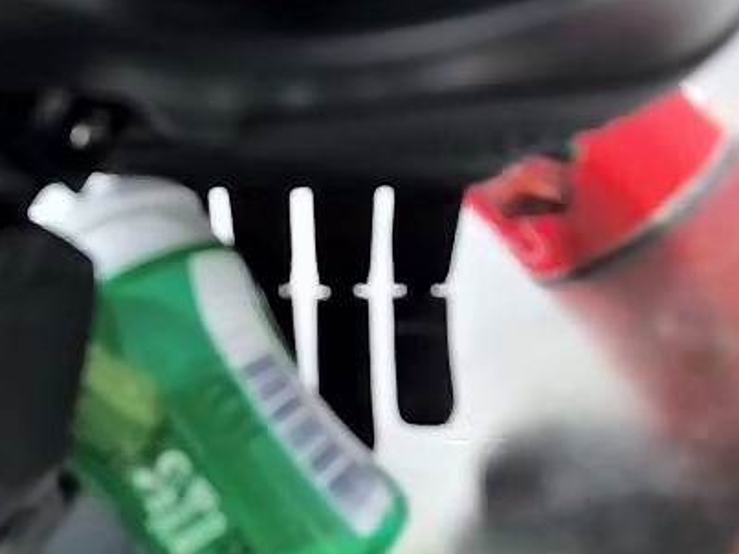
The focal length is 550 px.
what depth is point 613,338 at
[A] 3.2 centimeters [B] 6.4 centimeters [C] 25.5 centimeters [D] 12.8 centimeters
D
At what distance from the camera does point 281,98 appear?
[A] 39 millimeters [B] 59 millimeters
B
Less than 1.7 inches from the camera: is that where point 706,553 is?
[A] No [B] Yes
A
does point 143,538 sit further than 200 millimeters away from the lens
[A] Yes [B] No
B
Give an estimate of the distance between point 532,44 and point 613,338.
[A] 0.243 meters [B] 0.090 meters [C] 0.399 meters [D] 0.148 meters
B
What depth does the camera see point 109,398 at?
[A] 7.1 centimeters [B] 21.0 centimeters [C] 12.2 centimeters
A
